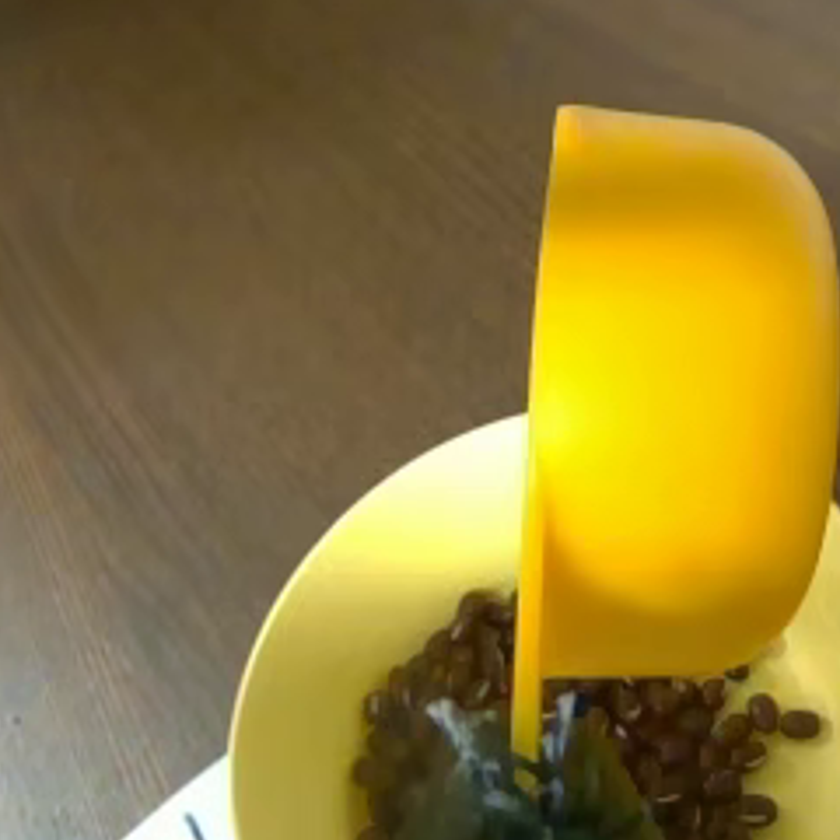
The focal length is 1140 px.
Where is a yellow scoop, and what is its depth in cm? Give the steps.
Pixel: (684, 302)
Edge pixels: (531, 430), (835, 446)
Size in pixels = √((835 - 531)² + (446 - 430)²) = 304 px
Real size ≈ 2.8 cm
Depth = focal length × real size / size in pixels = 1140 × 2.8 / 304 = 10.5 cm
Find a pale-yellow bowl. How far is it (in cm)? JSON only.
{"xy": [421, 547], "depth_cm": 24.2}
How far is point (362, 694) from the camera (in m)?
0.23
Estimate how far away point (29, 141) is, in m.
0.55
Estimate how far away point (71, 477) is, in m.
0.39
